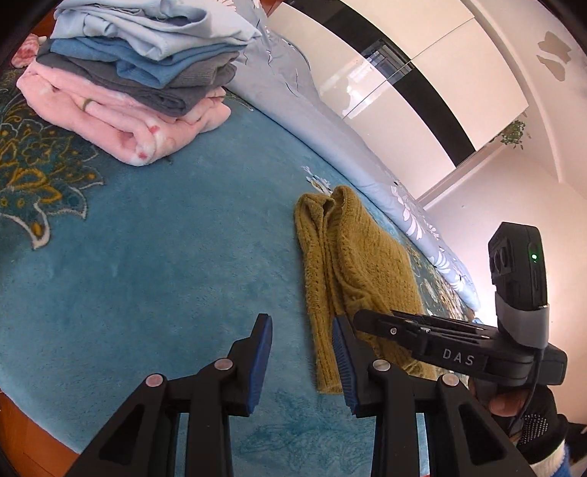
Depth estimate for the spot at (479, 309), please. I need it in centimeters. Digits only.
99.9

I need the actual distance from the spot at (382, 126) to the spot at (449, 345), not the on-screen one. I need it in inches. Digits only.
78.2

